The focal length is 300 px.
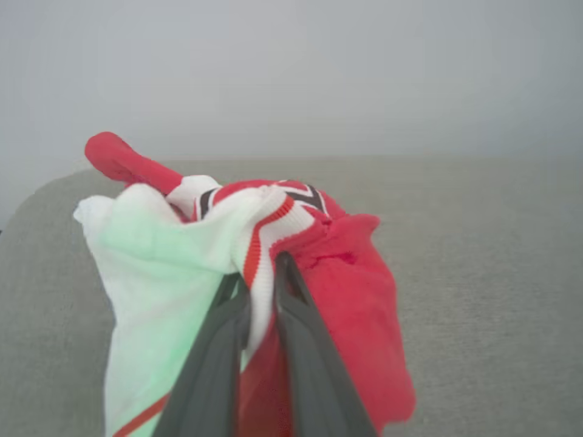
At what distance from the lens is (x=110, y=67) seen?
1.111ft

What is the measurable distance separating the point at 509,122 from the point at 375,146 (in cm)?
20.0

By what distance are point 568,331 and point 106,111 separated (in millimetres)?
537

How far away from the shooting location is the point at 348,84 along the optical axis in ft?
1.263

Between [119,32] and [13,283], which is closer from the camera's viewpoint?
[13,283]

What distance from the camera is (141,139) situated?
42.6cm

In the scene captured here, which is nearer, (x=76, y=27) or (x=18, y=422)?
(x=18, y=422)

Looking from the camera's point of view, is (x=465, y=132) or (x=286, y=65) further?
(x=465, y=132)

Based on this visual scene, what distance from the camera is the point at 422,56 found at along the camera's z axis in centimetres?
36.7

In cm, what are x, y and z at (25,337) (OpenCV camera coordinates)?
(-19.4, 8.8, 19.8)

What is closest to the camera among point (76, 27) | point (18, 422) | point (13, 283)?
point (18, 422)

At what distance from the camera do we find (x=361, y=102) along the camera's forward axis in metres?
0.408

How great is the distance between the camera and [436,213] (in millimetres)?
286

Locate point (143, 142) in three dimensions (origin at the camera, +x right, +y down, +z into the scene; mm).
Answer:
(-225, -116, 431)

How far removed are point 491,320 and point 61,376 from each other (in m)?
0.302

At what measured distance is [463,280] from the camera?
24.4cm

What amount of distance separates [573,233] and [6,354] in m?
0.478

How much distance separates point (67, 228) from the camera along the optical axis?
0.259 metres

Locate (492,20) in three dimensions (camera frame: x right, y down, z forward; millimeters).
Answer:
(229, -226, 341)

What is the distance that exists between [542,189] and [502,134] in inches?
7.71

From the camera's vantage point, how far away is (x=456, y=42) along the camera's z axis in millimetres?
357

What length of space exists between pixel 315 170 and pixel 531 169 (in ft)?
0.799

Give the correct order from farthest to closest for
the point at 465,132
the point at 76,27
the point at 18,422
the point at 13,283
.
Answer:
the point at 465,132 > the point at 76,27 > the point at 13,283 > the point at 18,422
